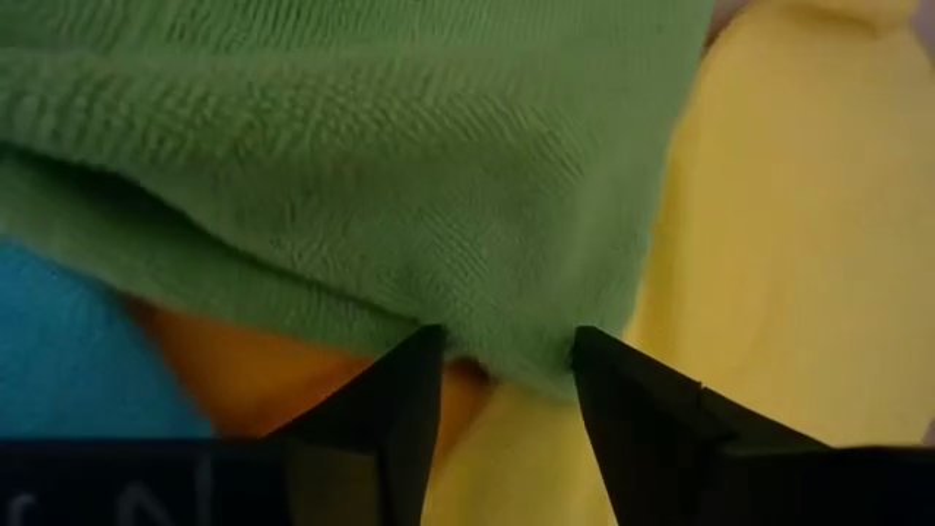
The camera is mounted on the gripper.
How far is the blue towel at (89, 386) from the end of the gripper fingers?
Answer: 3.4 in.
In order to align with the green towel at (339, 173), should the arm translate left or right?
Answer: Left.
